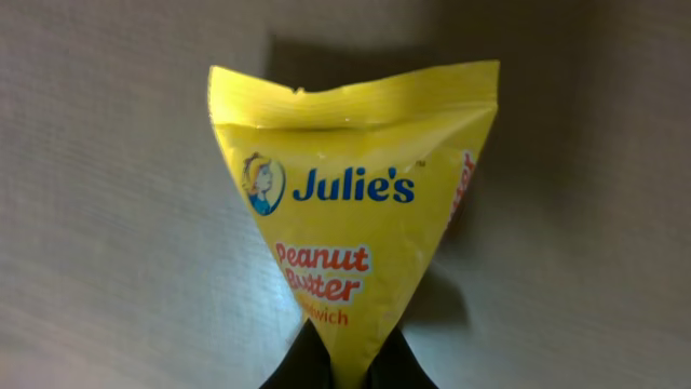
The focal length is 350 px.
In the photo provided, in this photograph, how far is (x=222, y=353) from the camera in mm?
126

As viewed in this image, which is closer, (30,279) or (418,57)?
(418,57)

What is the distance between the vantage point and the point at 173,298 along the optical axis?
0.123 m

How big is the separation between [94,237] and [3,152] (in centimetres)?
4.0

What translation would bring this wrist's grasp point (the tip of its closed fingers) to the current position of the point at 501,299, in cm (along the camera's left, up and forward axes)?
(-5.0, 0.0, 1.8)

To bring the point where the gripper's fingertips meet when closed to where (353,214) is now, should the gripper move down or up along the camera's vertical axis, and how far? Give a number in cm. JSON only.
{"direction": "up", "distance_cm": 3.0}

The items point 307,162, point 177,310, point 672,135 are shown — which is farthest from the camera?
point 177,310

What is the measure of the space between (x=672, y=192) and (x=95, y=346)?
20.1 cm

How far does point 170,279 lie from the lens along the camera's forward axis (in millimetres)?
122

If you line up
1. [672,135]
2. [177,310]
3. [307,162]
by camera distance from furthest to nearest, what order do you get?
[177,310], [672,135], [307,162]

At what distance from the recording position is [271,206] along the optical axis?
0.071 meters

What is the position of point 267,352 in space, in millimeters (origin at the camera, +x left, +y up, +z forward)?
(29, -56, 124)

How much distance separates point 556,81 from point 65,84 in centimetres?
14.9

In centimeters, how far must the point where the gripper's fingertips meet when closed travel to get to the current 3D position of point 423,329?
3.6

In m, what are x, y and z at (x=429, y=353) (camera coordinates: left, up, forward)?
(-0.028, -0.054, 0.119)

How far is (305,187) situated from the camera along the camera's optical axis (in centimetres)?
6.9

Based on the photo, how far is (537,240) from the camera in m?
0.108

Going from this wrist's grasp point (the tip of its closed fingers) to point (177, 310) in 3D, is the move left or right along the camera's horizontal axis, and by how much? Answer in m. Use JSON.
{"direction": "left", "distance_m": 0.060}

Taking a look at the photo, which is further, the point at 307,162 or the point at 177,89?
the point at 177,89

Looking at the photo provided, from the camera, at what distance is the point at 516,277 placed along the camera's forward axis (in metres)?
0.111

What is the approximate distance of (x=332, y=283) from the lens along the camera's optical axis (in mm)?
66

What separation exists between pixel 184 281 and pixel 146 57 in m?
0.074

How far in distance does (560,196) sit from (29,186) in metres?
0.174

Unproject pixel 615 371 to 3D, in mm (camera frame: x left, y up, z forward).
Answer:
(-88, -58, 115)

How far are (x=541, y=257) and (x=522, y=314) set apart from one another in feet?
0.067

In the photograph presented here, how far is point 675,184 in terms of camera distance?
101mm
